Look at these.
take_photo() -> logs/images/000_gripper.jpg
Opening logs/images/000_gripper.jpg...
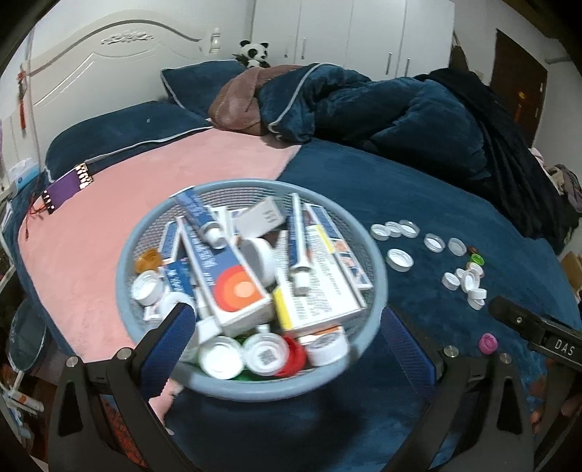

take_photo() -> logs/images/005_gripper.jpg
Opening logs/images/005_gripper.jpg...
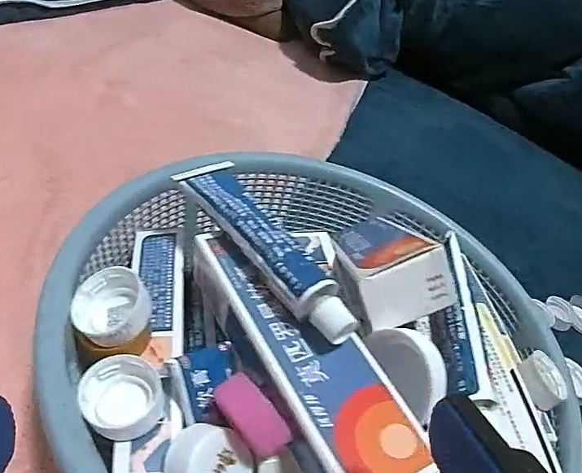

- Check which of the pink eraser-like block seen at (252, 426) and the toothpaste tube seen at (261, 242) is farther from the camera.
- The farther one is the toothpaste tube.
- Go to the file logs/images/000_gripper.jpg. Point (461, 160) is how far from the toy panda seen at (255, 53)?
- It's about 151.2 centimetres.
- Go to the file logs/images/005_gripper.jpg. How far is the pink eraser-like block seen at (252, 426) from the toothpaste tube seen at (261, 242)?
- It comes to 6.8 centimetres.
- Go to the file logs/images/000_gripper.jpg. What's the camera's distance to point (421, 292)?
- Looks like 26.5 centimetres.
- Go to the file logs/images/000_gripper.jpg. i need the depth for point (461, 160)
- 52.3 centimetres, roughly.
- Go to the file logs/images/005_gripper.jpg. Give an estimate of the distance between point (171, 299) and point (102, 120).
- About 28.3 centimetres, straight-line.
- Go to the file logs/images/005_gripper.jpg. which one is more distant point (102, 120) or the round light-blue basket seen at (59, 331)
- It's point (102, 120).
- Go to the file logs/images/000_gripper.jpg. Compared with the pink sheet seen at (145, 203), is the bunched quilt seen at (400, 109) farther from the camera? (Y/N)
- Y
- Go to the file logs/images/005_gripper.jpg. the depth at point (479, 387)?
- Maybe 17.6 centimetres.
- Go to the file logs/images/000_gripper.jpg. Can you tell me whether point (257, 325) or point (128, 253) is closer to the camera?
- Point (257, 325) is closer to the camera.
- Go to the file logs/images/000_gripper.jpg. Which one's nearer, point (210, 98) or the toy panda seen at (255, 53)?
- The closer one is point (210, 98).
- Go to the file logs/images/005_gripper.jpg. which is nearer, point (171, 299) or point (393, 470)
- Point (393, 470) sits closer.
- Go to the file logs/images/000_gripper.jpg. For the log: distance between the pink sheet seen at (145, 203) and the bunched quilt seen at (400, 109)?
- Straight line: 77.4 centimetres.
